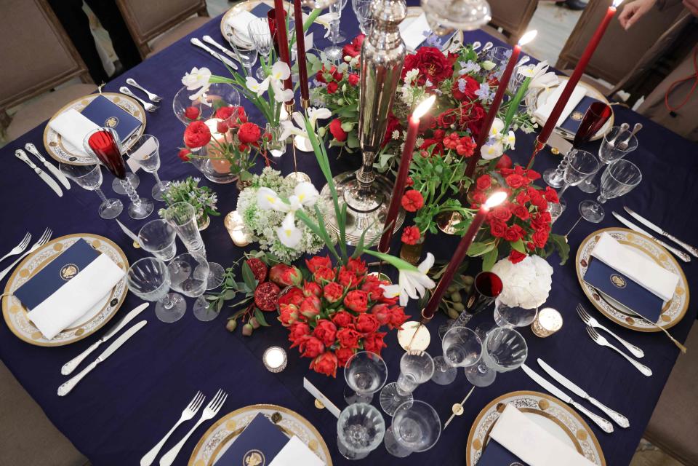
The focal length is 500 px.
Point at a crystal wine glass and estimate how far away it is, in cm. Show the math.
Pixel: (116, 166)
Edges: (94, 129), (146, 216)
Span in pixels = √((146 - 94)² + (216 - 129)²) = 101 px
Real span ≈ 21.7 cm
Depth = focal length · real span / span in pixels = 500 · 21.7 / 101 = 107.4 cm
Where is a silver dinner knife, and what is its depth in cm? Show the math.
Pixel: (568, 400)
Edges: (521, 366), (612, 430)
Span in pixels = √((612 - 521)² + (430 - 366)²) = 111 px
Real span ≈ 22.3 cm
Depth = focal length · real span / span in pixels = 500 · 22.3 / 111 = 100.5 cm
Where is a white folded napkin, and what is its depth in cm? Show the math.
Pixel: (75, 296)
Edges: (37, 328), (115, 264)
Span in pixels = √((115 - 37)² + (328 - 264)²) = 101 px
Real span ≈ 21.0 cm
Depth = focal length · real span / span in pixels = 500 · 21.0 / 101 = 104.0 cm
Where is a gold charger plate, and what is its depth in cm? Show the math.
Pixel: (647, 252)
Edges: (583, 240), (682, 316)
Span in pixels = √((682 - 583)² + (316 - 240)²) = 125 px
Real span ≈ 28.5 cm
Depth = focal length · real span / span in pixels = 500 · 28.5 / 125 = 114.0 cm
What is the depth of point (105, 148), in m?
1.037
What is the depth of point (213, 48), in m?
1.487
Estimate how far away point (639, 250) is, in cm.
118.9
